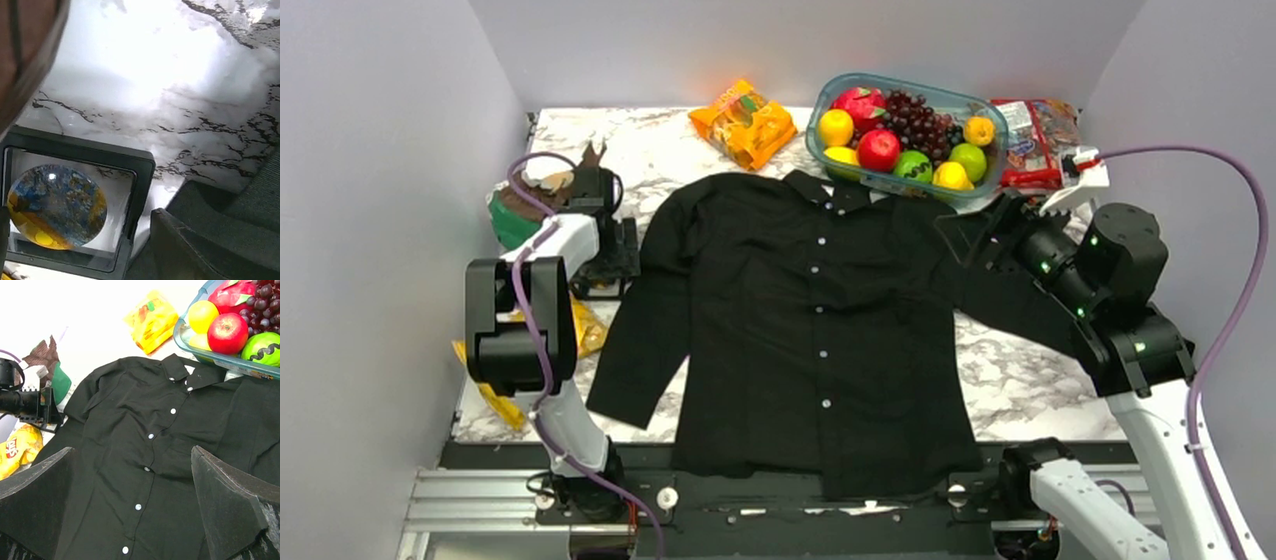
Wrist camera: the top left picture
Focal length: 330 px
distance from camera to the small black square box located at column 134, row 219 (centimeters):
15
